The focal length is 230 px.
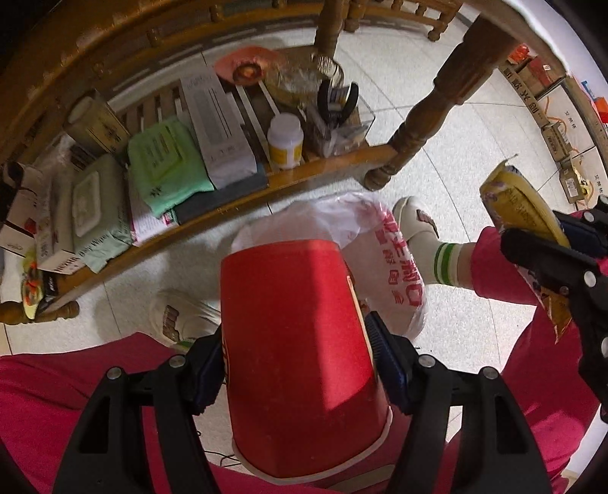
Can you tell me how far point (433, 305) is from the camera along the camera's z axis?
52.2 cm

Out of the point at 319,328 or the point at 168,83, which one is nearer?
the point at 319,328

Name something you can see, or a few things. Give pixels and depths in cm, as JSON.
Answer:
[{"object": "red paper cup", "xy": [296, 349], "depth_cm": 6.8}, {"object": "white pill bottle", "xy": [285, 140], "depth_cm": 27.6}]

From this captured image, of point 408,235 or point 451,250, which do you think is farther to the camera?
point 408,235

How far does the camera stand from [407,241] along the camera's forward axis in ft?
1.546

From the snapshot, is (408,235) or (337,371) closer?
(337,371)

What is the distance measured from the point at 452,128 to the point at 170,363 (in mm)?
941

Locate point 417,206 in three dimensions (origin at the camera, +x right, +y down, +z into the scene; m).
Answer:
(0.268, -0.115, 0.487)

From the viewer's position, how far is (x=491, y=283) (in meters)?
0.265

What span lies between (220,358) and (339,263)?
0.060 meters

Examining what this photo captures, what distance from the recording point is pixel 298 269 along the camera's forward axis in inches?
3.01

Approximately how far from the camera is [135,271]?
1.526 feet

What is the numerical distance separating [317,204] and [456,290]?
49.9 centimetres

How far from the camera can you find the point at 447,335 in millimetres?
517

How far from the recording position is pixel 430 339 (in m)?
0.510

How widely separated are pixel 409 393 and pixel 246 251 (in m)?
0.074

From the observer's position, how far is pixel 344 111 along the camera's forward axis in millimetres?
297

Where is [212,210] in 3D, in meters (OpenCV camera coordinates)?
(-0.132, -0.066, 0.321)
